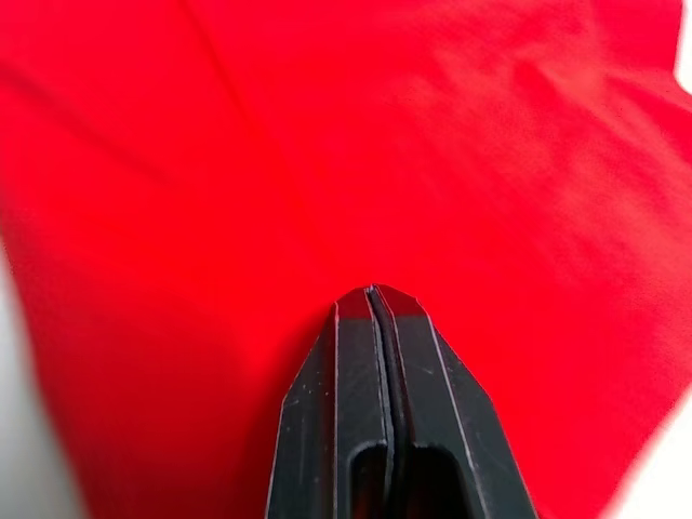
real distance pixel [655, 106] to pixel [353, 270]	13.9 cm
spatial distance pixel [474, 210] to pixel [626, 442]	6.5 cm
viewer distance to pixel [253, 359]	8.7 cm
